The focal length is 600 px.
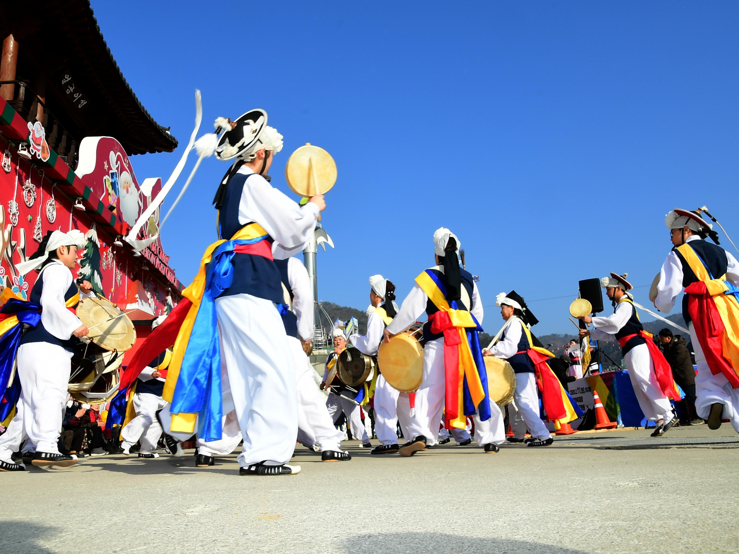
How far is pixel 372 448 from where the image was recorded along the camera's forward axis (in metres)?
6.69

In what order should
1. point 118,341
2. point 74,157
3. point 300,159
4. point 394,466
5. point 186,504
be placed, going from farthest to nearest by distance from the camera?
point 74,157 > point 118,341 > point 300,159 > point 394,466 > point 186,504

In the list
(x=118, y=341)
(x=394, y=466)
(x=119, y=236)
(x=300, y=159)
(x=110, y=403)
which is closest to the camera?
(x=394, y=466)

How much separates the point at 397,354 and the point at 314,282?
38713 millimetres

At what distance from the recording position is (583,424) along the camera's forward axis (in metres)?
10.4

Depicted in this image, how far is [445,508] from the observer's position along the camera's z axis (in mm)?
1859

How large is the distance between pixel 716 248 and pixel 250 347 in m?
3.98

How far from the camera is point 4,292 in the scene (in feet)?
19.9

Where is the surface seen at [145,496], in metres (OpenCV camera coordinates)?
(-0.86, 0.84, 2.30)

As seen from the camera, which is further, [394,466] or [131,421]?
[131,421]

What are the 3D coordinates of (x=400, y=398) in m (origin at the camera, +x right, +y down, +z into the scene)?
(0.32, 1.26, 6.19)

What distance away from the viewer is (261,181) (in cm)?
346

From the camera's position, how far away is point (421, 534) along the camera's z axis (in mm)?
1491

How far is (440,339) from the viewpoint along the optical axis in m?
5.18

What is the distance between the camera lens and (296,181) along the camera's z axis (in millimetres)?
4222

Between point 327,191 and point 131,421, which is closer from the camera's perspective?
point 327,191

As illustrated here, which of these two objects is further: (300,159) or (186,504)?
(300,159)

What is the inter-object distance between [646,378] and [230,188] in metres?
5.53

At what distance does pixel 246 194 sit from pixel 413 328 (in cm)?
315

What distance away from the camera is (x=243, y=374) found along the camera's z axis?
3.21 metres

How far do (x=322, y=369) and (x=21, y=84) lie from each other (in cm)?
1240

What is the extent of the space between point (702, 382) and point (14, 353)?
5.41 meters

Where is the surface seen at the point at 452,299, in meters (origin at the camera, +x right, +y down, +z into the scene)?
(0.71, 0.20, 5.17)
